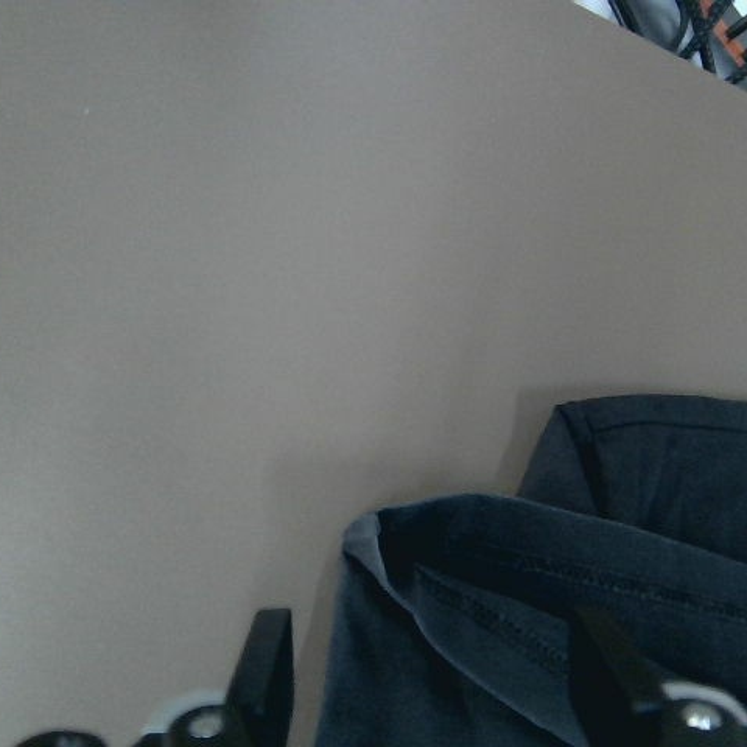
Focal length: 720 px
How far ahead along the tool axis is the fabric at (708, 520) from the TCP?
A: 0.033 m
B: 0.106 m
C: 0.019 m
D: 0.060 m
B

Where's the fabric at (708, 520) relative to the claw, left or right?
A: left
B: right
B

